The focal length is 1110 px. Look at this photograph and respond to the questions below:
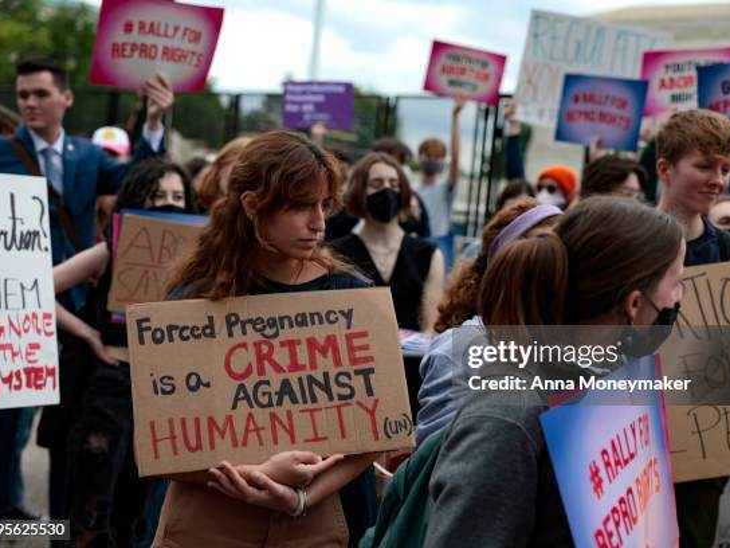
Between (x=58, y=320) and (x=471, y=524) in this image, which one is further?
(x=58, y=320)

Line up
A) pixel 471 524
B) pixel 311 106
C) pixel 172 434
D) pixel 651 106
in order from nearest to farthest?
pixel 471 524 < pixel 172 434 < pixel 651 106 < pixel 311 106

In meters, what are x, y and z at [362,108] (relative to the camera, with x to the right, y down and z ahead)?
(-0.03, -2.33, 15.63)

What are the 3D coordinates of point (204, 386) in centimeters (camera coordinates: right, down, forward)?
(-41, 29, 286)

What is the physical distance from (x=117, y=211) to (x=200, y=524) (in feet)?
7.54

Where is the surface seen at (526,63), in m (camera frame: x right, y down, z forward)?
(1.25, -1.63, 8.61)

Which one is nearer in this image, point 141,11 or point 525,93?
point 141,11

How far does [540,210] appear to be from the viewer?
2844 millimetres

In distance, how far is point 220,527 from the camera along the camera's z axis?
9.41ft

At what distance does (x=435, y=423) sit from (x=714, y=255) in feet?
5.03

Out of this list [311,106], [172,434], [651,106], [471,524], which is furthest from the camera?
[311,106]

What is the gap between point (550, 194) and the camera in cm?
779

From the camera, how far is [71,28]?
196 feet

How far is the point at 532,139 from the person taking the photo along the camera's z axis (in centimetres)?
1947

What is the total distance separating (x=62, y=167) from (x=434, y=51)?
442cm

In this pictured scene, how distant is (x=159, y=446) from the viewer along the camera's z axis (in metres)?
2.81

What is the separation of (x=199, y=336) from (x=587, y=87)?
17.7ft

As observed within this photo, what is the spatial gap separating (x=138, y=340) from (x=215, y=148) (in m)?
13.6

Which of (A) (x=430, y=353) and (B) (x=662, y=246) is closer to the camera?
(B) (x=662, y=246)

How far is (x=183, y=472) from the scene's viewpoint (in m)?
2.81

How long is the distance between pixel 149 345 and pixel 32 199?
1.63 m

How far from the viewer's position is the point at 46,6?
5751 cm

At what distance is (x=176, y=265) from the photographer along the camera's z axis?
3233 millimetres
